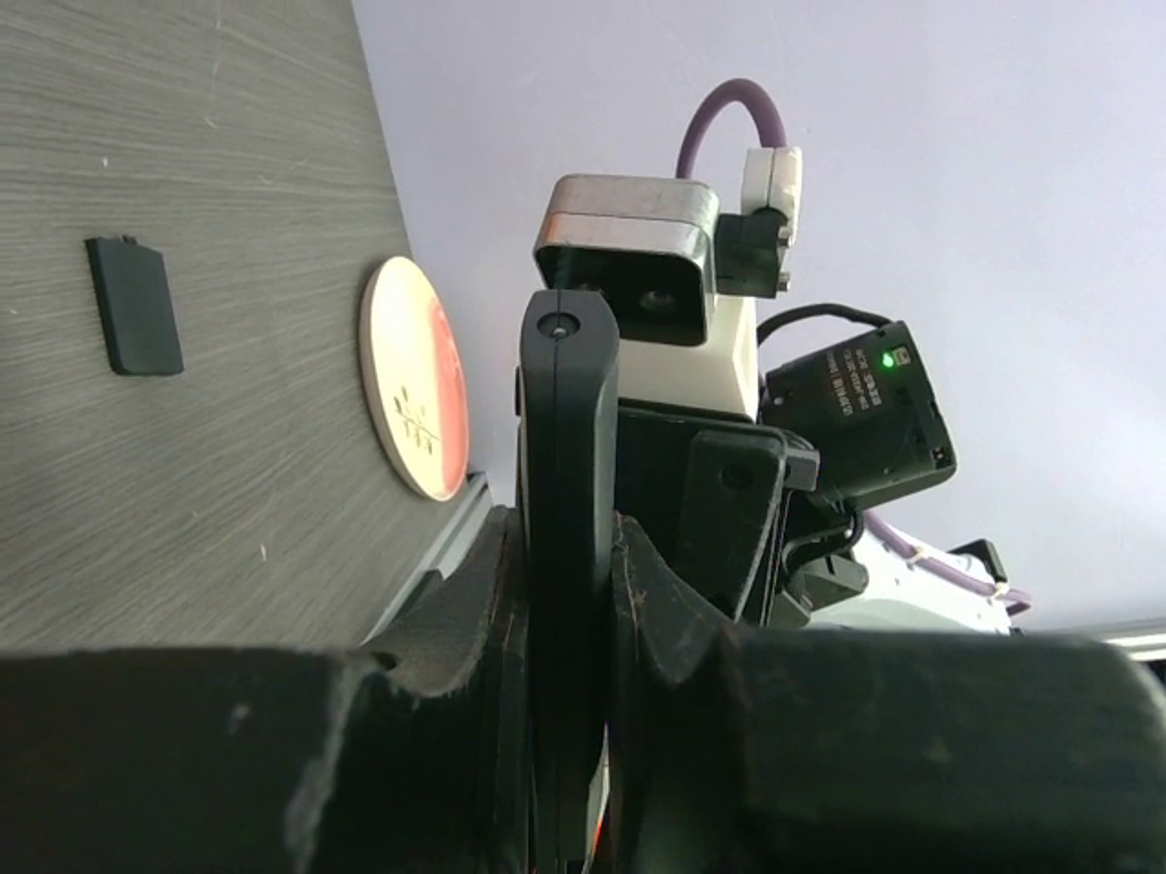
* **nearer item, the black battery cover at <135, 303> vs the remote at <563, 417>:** remote
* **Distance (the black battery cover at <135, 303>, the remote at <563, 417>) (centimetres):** 29.0
